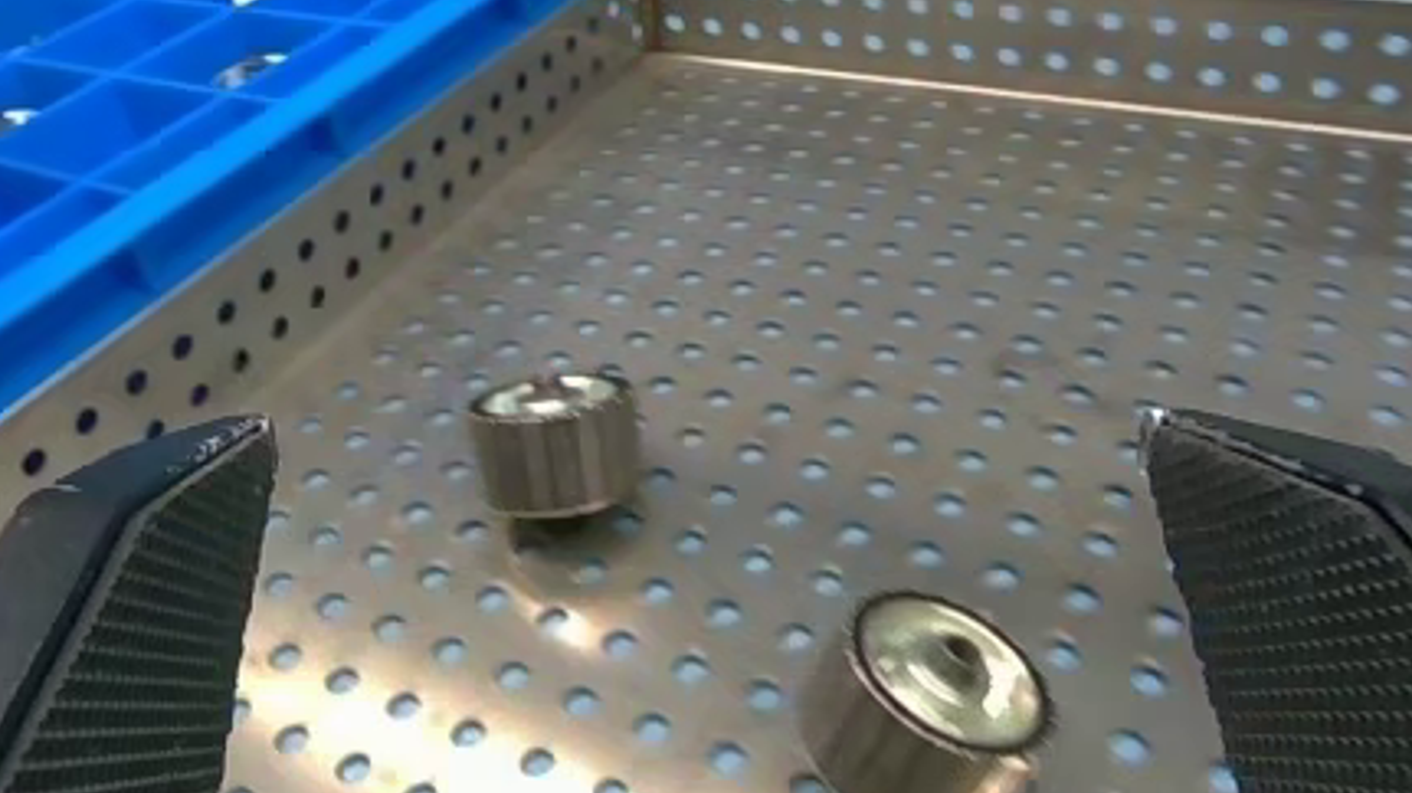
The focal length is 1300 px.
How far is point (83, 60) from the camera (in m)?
0.510
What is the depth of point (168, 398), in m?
0.326
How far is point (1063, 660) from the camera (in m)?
0.248
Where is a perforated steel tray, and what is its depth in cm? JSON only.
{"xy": [889, 244], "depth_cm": 37.0}
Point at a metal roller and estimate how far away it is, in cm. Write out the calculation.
Position in the image: (925, 715)
Opposite edges: (829, 650), (1021, 787)
Size in the image = sqrt((1021 - 829)^2 + (787 - 650)^2) = 236 px
Physical size ≈ 3.6 cm
Distance = focal length * physical size / size in the image = 1300 * 3.6 / 236 = 19.8 cm
